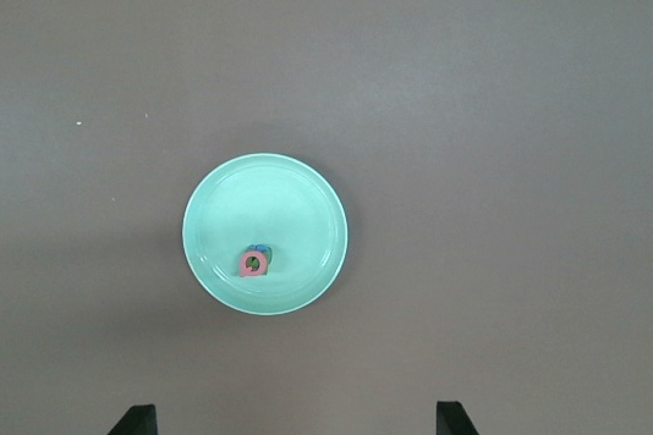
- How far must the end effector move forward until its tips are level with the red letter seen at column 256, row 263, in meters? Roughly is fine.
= 0.41
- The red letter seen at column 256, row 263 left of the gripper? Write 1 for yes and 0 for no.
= 1
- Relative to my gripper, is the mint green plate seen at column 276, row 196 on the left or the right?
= left
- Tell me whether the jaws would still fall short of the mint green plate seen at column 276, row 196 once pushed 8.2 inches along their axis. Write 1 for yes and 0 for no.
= 1
